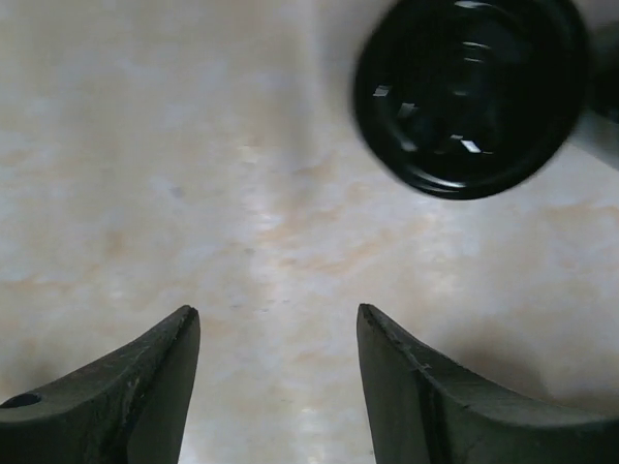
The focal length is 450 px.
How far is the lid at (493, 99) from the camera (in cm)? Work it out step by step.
Physical size ≈ 9.0 cm
Endpoints: (353, 99), (584, 99)
Size in pixels = 584 - 353 = 231 px
Distance = focal length * physical size / size in pixels = 450 * 9.0 / 231 = 17.5 cm
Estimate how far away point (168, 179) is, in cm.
26.8
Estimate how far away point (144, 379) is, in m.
0.092
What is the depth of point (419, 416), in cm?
8.4
